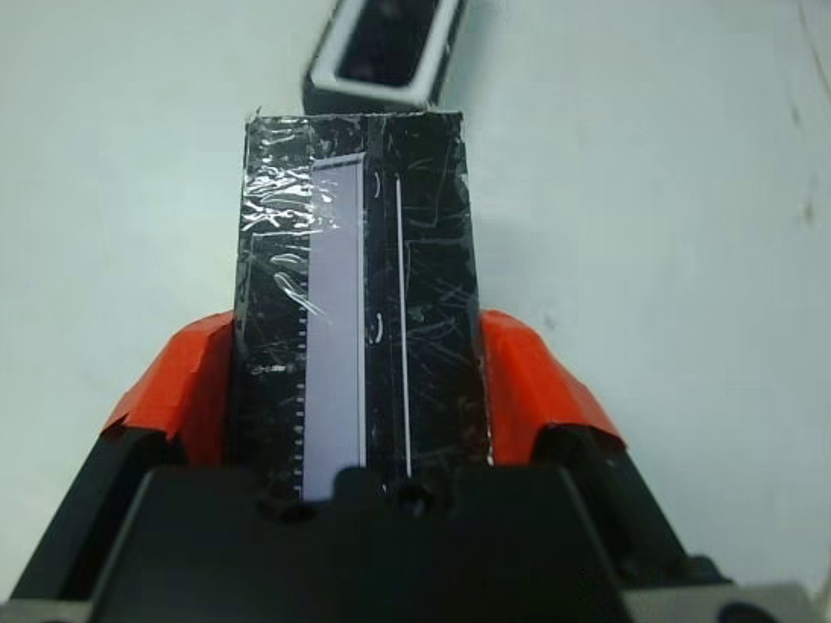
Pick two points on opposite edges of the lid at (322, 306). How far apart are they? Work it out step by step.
Physical size ≈ 5.9 cm
Endpoints: (234, 309), (477, 303)
Size in the image = sqrt((477 - 234)^2 + (309 - 303)^2) = 243 px
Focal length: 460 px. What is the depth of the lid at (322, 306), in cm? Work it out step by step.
Depth = focal length * physical size / size in the image = 460 * 5.9 / 243 = 11.2 cm
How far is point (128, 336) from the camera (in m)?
0.152
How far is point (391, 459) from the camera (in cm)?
9.8
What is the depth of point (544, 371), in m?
0.092
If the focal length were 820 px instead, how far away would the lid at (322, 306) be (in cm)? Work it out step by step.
Depth = focal length * physical size / size in the image = 820 * 5.9 / 243 = 19.9 cm
